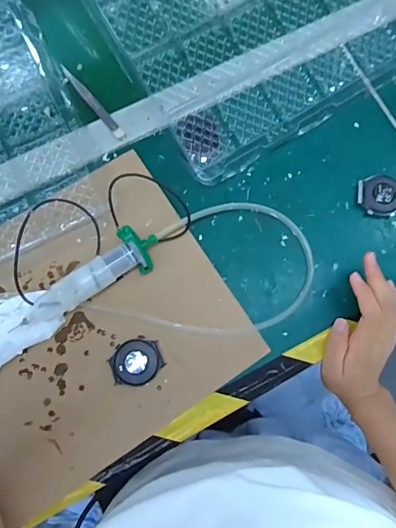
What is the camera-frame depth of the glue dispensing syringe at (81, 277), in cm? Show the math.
Edges: (30, 304), (157, 238)
Physical size parallel to the image plane ≈ 14.0 cm
Size in the image = √((157 - 30)² + (304 - 238)²) = 143 px
Focal length ≈ 410 px
Distance = focal length · physical size / size in the image = 410 · 14.0 / 143 = 40.1 cm
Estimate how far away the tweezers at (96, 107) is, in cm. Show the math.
Edges: (60, 65), (123, 139)
Physical size parallel to the image plane ≈ 10.9 cm
Size in the image = √((123 - 60)² + (139 - 65)²) = 97 px
Distance = focal length · physical size / size in the image = 410 · 10.9 / 97 = 46.1 cm
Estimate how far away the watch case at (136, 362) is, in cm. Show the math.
Edges: (109, 362), (164, 362)
Physical size parallel to the image plane ≈ 5.4 cm
Size in the image = 164 - 109 = 55 px
Distance = focal length · physical size / size in the image = 410 · 5.4 / 55 = 40.3 cm
